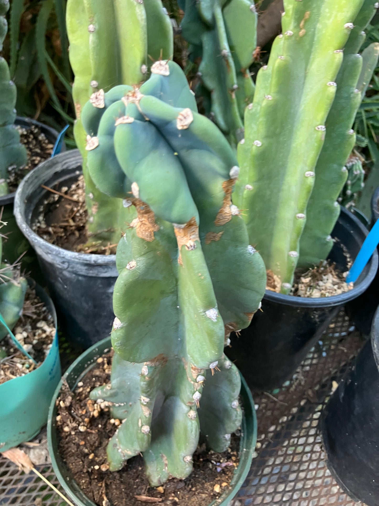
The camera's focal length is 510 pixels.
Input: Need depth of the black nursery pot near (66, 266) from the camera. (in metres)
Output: 0.447 metres.
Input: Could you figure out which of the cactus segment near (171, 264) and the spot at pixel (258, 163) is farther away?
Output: The spot at pixel (258, 163).
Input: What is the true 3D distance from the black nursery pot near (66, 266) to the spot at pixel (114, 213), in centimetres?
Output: 6.6 centimetres.
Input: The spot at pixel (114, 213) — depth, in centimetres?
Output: 47.0 centimetres.
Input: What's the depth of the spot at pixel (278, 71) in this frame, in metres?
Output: 0.378 metres.
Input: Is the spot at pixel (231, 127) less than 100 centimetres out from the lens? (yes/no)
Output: Yes.
